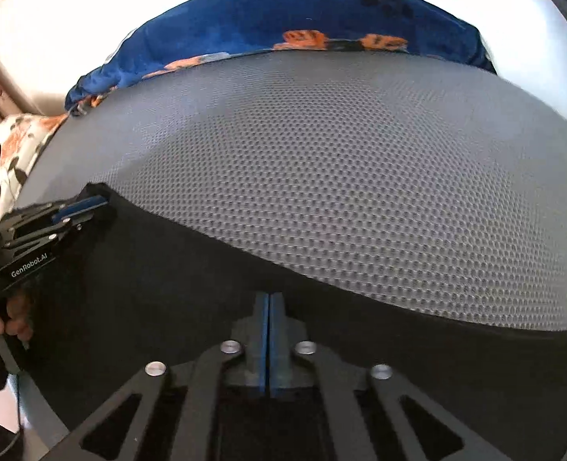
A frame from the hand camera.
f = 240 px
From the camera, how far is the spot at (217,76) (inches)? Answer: 10.1 inches
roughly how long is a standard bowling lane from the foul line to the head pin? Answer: it's about 60 feet, or a little over 18 metres.
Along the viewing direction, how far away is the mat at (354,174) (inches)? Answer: 6.1 inches
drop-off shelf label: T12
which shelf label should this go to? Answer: shelf T12
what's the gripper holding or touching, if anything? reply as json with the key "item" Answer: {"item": "black fabric"}
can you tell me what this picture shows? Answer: a close-up of two grippers at a piece of black fabric lying on a grey textured surface, with some dark blue and orange patterned cloth at the far edge.
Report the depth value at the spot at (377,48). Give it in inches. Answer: 8.7 inches
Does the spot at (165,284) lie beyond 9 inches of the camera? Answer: No
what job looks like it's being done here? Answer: it looks like someone is using grippers to handle or spread out a piece of black fabric.
